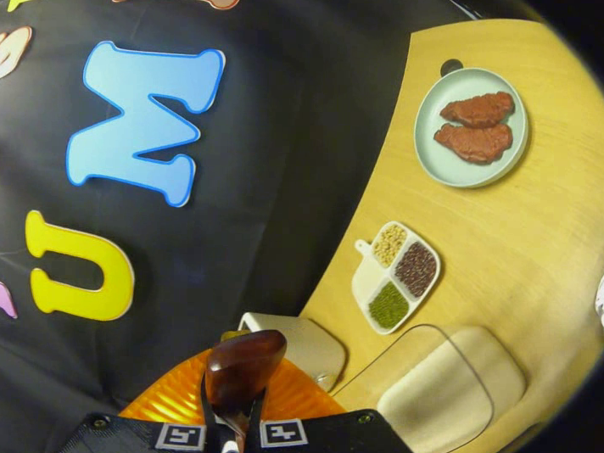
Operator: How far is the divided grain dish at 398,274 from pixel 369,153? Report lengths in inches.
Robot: Best guess: 11.8 inches.
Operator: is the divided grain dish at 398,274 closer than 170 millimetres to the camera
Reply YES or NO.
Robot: NO.
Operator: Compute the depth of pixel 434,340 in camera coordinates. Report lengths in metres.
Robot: It's roughly 0.300 metres from the lens.
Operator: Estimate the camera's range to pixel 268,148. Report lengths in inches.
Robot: 19.8 inches or so.
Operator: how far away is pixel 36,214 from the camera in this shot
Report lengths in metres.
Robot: Somewhere near 0.402 metres.
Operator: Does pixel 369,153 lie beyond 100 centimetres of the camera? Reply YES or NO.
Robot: NO.
